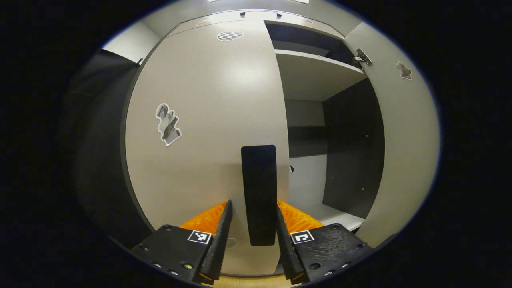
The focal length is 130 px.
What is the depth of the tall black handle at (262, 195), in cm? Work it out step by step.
Physical size ≈ 3.0 cm
Endpoints: (244, 196), (277, 195)
Size in pixels = √((277 - 244)² + (196 - 195)²) = 33 px
Distance from the camera = focal length · physical size / size in pixels = 130 · 3.0 / 33 = 11.8 cm
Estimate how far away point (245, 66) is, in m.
0.143
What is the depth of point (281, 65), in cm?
20.4
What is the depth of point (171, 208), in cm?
13.8
